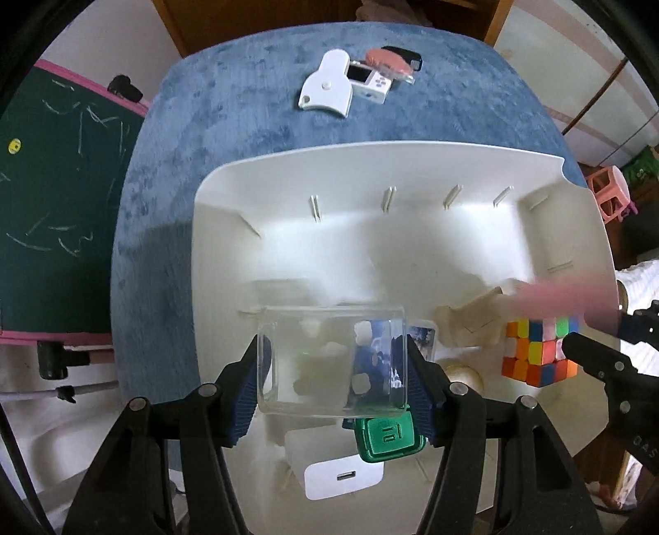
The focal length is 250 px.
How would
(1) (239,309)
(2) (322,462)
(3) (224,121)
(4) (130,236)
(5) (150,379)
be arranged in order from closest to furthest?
(2) (322,462) < (1) (239,309) < (5) (150,379) < (4) (130,236) < (3) (224,121)

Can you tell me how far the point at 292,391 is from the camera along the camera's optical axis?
9.9cm

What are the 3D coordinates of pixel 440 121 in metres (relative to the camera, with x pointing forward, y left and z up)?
(0.230, -0.125, 0.176)

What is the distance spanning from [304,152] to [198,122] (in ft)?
0.735

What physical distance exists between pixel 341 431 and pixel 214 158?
0.922 ft

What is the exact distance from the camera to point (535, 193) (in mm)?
182

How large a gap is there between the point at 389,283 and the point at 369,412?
121 mm

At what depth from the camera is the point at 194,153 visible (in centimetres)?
23.2

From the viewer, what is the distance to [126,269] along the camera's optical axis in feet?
0.691

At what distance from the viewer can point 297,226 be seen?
0.209 metres

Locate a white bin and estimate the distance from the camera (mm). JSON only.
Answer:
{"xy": [370, 165], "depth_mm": 146}

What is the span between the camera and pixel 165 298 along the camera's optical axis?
8.01 inches

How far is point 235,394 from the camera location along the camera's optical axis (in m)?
0.074

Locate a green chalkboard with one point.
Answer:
(53, 185)

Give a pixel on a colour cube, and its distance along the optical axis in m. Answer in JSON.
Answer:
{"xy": [539, 350], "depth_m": 0.135}

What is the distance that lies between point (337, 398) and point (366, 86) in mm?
288

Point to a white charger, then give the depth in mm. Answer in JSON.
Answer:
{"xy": [344, 478], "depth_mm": 118}

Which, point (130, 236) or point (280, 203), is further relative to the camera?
point (130, 236)

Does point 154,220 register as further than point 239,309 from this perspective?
Yes

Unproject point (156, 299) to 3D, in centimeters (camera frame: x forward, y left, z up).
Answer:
(20.3, 16.8, -2.4)

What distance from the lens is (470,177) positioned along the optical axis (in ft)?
0.535

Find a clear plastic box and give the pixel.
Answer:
(312, 366)
